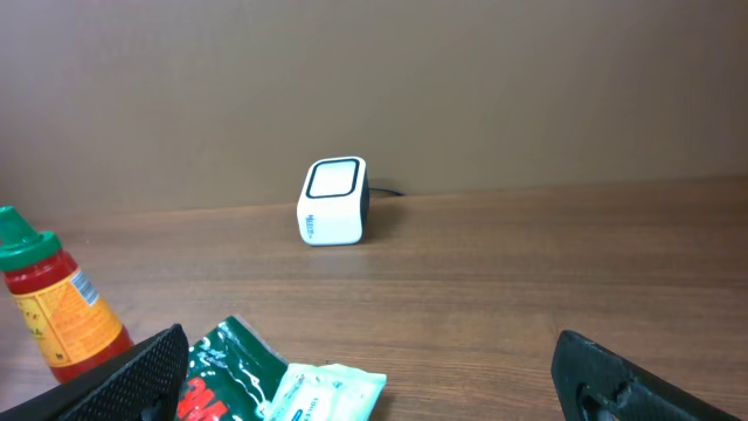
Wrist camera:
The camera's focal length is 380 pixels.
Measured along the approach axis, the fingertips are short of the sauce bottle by 17 cm.
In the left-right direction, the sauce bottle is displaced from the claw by 25 cm left.
